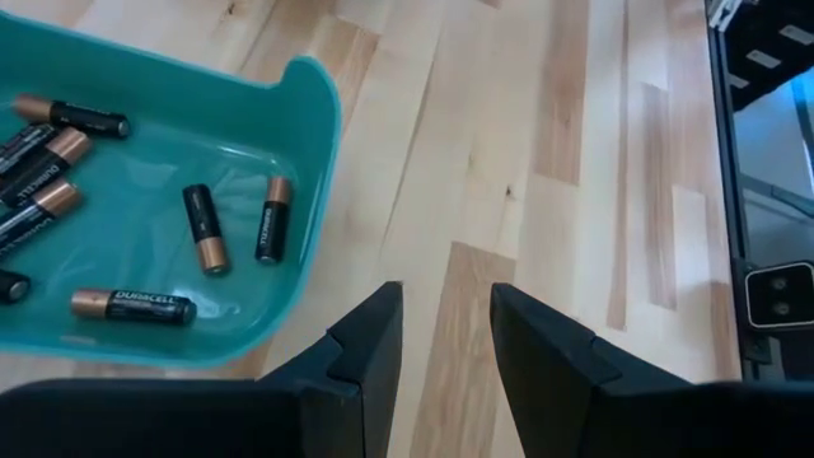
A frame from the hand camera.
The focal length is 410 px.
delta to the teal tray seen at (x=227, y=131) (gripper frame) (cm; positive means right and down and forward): (-11.8, -3.0, +14.9)
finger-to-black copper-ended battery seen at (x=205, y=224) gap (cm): 16.0
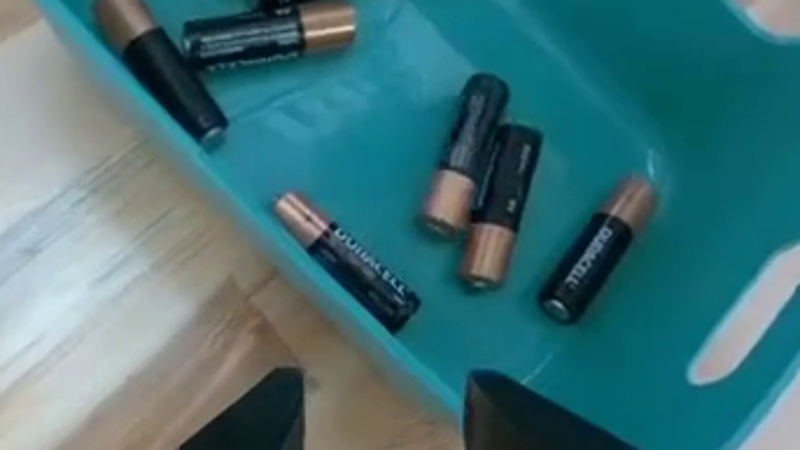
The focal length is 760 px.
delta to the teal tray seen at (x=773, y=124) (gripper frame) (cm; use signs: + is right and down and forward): (+11.5, -2.6, +11.3)
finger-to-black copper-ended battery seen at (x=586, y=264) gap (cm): 13.1
